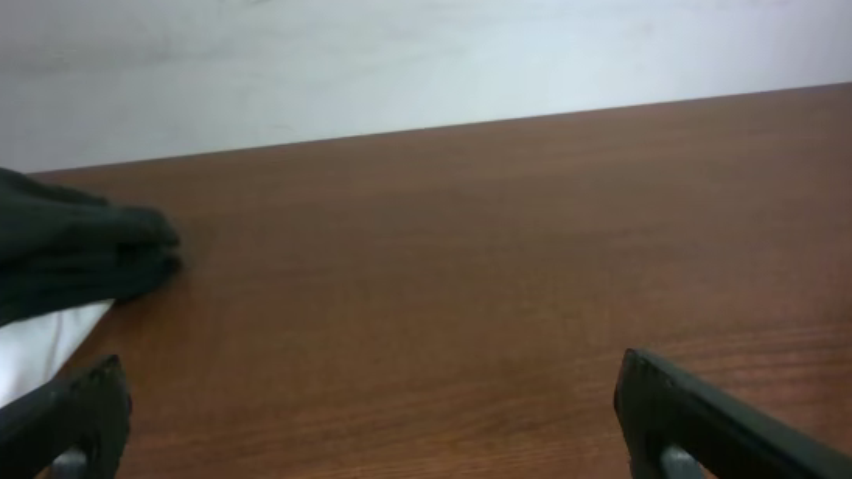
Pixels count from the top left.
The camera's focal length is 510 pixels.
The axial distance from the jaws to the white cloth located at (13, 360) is 14.4 centimeters.
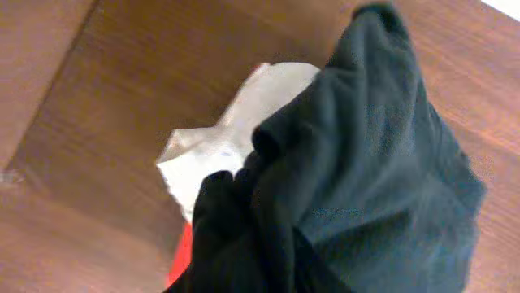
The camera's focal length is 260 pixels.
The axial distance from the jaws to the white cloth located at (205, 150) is 12.7 centimeters.
